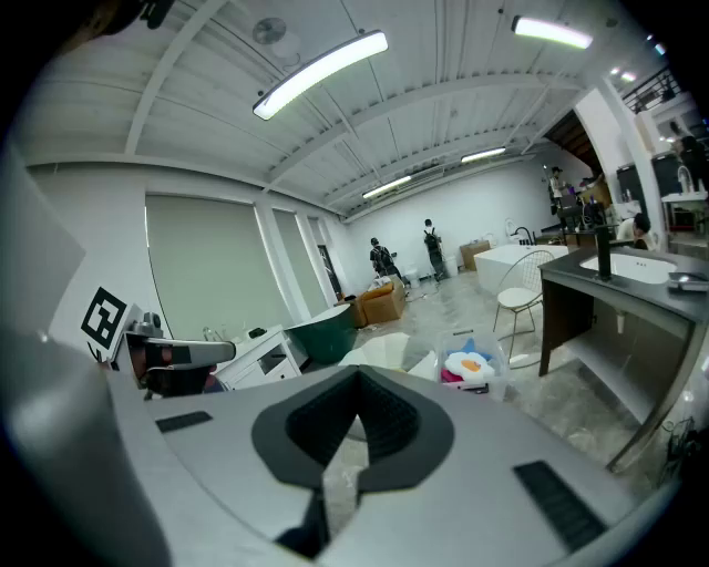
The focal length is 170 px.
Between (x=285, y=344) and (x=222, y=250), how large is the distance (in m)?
1.39

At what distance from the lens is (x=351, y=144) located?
220.4 cm

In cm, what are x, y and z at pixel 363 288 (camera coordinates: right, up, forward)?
(16.9, -12.8, 487.5)

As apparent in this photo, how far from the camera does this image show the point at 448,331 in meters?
1.29

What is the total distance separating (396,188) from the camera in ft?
13.63

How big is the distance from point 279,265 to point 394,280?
2.00 meters

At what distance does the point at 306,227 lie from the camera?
10.454 ft

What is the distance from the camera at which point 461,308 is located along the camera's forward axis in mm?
2182

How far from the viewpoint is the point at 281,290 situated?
7.804 ft

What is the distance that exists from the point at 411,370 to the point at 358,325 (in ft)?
5.91

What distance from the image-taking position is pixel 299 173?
2489mm

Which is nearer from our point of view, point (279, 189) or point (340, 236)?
point (279, 189)

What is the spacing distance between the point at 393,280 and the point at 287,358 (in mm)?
2235

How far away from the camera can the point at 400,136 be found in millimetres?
2280

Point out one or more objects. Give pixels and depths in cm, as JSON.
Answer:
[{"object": "bin", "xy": [474, 367], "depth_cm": 87.9}]

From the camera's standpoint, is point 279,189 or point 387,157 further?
point 387,157

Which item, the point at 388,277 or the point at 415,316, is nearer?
the point at 415,316

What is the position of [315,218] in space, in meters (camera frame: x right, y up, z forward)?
(-1.065, 1.625, 3.934)
